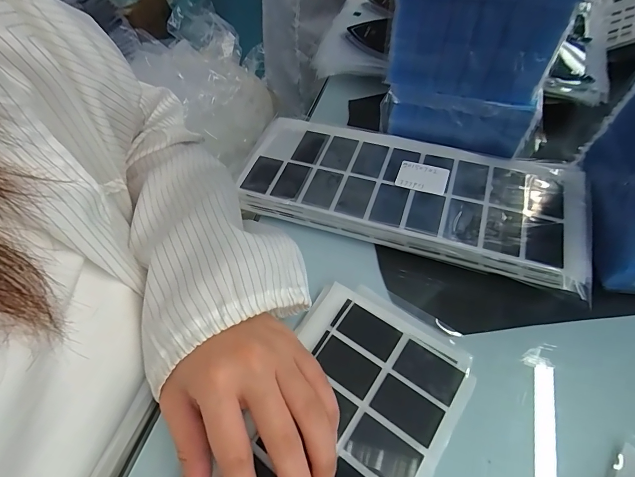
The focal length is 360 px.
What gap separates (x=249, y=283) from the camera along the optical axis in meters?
0.217

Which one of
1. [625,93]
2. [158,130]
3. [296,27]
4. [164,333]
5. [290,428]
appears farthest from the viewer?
[296,27]

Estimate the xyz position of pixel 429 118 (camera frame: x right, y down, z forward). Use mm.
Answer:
(99, -106, 316)

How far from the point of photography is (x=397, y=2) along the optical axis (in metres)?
0.252

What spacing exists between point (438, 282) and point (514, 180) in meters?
0.103

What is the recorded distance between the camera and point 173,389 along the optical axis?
8.26 inches

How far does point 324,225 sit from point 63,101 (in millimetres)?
195

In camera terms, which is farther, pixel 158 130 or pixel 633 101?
pixel 158 130

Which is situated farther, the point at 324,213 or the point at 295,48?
the point at 295,48

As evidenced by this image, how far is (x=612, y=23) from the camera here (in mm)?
404

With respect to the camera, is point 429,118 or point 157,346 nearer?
point 157,346

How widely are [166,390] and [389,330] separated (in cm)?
14.7

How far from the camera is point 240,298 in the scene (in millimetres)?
214

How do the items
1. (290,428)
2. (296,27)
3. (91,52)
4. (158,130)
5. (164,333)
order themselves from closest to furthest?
(290,428)
(164,333)
(91,52)
(158,130)
(296,27)

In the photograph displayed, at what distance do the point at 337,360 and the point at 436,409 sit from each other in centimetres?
6.8

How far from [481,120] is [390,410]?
236 millimetres

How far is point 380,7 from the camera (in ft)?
1.455

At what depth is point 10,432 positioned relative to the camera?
0.159 m

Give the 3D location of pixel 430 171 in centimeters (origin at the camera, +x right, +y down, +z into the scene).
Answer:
(9.5, -5.7, 30.1)

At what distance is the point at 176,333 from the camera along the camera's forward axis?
205 mm

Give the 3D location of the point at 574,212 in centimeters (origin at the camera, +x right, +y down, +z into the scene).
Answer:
(19.4, -2.0, 26.9)

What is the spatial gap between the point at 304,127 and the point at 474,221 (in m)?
0.180

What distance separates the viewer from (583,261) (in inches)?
9.93
